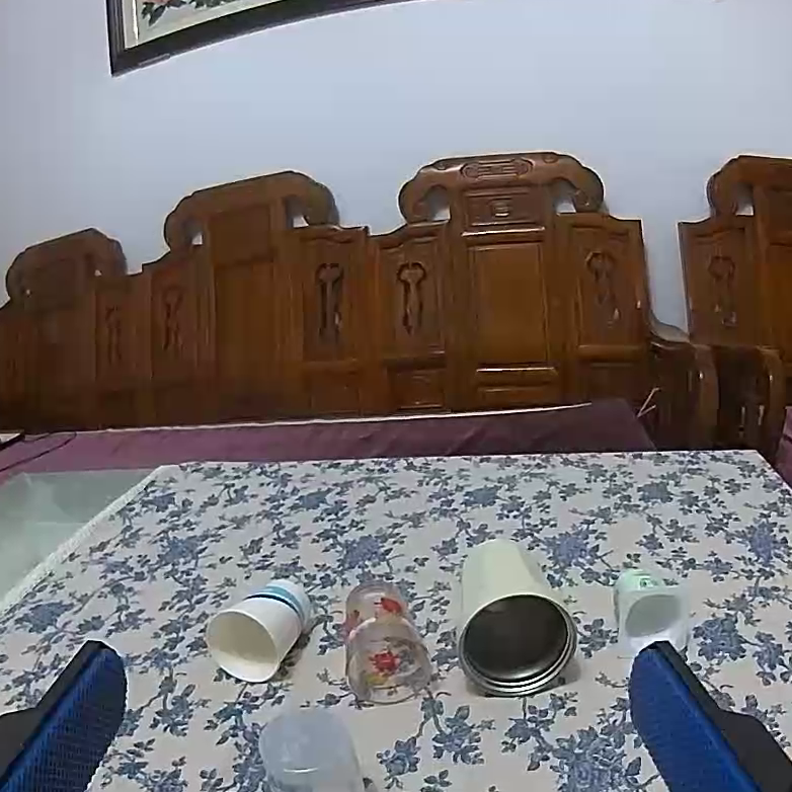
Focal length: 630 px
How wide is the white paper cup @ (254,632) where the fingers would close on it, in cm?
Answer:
6.1 centimetres
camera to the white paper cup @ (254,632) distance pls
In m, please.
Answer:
0.495 metres
